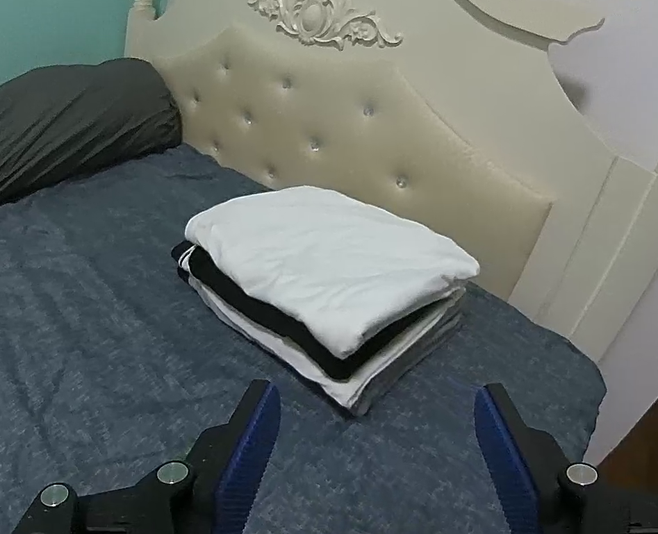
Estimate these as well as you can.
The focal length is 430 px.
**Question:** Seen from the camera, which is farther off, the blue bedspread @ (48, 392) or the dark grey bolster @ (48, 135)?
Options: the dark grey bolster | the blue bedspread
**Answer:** the dark grey bolster

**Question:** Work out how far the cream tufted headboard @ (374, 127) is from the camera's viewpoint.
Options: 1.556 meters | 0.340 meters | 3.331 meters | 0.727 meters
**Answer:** 0.727 meters

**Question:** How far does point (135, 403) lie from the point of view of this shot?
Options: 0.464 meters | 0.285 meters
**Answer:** 0.464 meters

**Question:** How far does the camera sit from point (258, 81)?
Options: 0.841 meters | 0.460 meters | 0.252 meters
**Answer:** 0.841 meters

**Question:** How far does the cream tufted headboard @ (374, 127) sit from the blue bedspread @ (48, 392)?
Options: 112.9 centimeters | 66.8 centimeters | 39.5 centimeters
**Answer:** 66.8 centimeters

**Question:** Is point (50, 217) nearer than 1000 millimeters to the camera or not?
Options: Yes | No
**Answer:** Yes

